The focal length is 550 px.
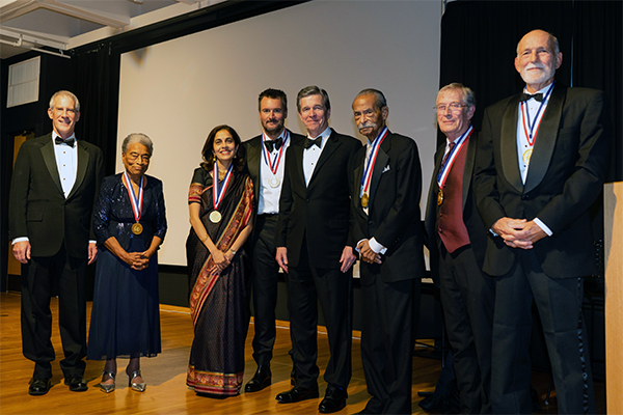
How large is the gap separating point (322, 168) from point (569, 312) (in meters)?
1.48

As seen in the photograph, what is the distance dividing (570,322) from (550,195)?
1.69ft

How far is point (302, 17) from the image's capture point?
612 centimetres

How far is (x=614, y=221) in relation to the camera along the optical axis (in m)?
2.27

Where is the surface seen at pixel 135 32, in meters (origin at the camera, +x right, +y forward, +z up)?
(-2.50, 7.82, 2.49)

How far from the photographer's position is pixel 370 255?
2.78 meters

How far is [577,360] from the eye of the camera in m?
2.18

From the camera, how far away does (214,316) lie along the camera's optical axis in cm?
320

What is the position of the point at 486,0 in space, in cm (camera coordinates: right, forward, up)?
(145, 457, 172)

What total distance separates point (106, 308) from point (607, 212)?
2687mm

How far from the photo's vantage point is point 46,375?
3.31 metres

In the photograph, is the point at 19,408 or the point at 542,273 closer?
the point at 542,273

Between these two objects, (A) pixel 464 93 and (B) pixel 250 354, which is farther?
(B) pixel 250 354

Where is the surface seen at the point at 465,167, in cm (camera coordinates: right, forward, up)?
(76, 271, 20)

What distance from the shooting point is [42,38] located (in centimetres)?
828

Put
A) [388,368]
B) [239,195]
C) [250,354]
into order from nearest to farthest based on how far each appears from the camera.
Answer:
[388,368], [239,195], [250,354]

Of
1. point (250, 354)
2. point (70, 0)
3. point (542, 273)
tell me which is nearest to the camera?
point (542, 273)

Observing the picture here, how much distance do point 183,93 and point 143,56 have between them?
1045mm

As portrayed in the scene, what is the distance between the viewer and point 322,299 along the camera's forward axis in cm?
310

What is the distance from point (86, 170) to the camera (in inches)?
138

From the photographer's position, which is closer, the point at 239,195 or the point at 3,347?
the point at 239,195

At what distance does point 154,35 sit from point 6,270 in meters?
4.56

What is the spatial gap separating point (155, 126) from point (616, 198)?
647cm
